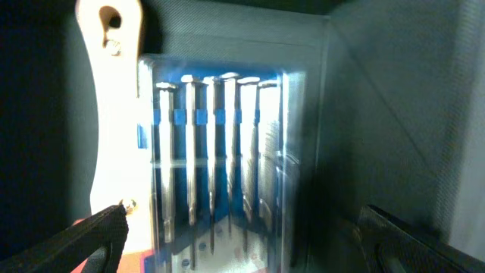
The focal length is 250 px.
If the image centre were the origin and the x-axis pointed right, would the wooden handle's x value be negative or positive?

negative

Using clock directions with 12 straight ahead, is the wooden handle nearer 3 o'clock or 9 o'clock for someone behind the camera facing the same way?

9 o'clock

